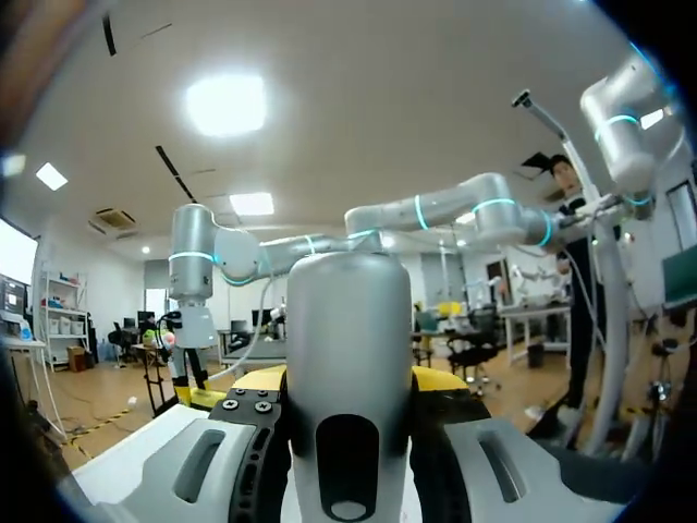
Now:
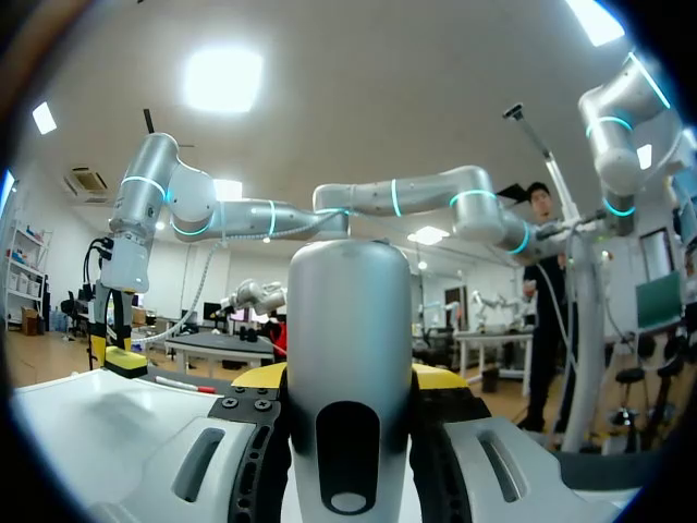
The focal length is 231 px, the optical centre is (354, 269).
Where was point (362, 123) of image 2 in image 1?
[375, 119]
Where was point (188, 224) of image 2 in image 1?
[240, 278]
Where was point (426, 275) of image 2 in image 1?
[465, 252]
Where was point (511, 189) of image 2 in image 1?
[534, 157]
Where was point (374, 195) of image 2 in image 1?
[400, 214]
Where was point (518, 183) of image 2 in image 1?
[541, 151]
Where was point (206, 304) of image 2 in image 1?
[253, 312]
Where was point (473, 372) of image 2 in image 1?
[519, 347]
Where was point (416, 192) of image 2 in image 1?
[439, 206]
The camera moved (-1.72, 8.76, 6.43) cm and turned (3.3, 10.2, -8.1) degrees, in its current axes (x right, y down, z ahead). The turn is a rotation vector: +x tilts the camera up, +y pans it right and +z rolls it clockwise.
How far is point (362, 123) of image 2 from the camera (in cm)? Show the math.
Same point in image 1: (375, 119)
Lens distortion: too large to triangulate
Estimated depth ~ 184.1 cm
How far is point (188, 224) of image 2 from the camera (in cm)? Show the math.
Same point in image 1: (240, 278)
Lens distortion: too large to triangulate
Estimated depth ~ 34.1 cm
